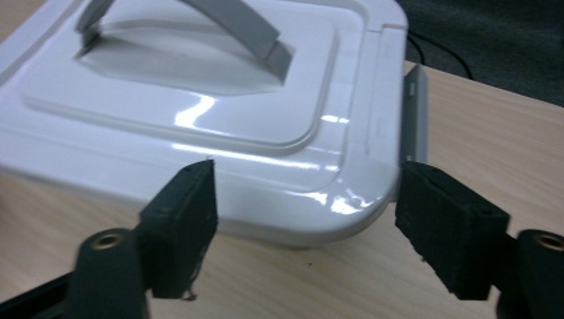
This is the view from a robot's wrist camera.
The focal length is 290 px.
Along the camera's viewing axis, the spot at x=335, y=217 is 0.113 m out.
The camera sees the spot at x=252, y=67 at a depth of 0.158 m.
From the spot at x=252, y=67 to the spot at x=439, y=64 it is 1.288 m.
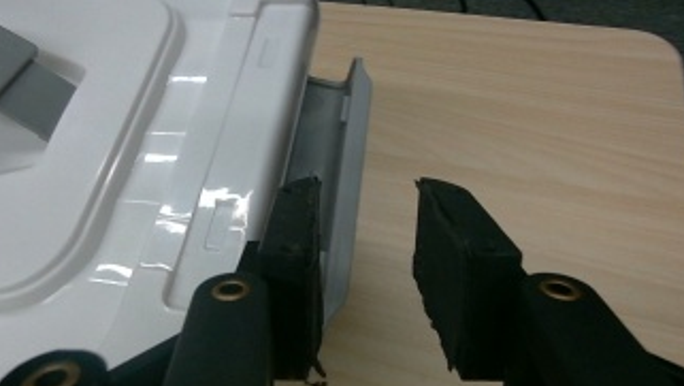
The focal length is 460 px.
Along the camera's viewing axis, the spot at x=644, y=229 is 0.231 m out.
The camera sees the spot at x=484, y=195 at a depth of 0.248 m.
From the spot at x=633, y=120 to the spot at x=248, y=278 it is 0.270 m.
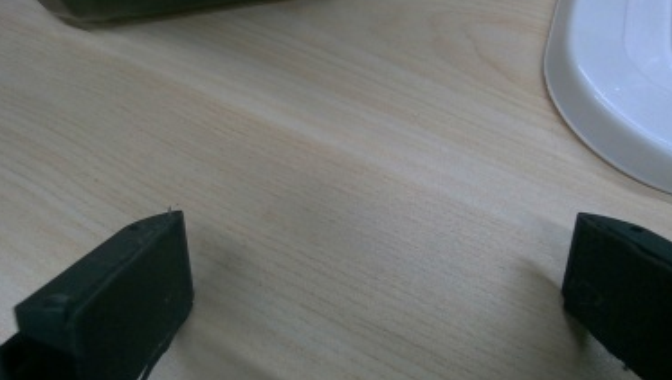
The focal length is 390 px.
Along the camera's viewing axis, the spot at x=489, y=316 is 0.094 m out.
The camera sees the spot at x=553, y=371 at a depth of 0.088 m.
From the spot at x=218, y=166 to the spot at x=516, y=90 it is 0.097 m.
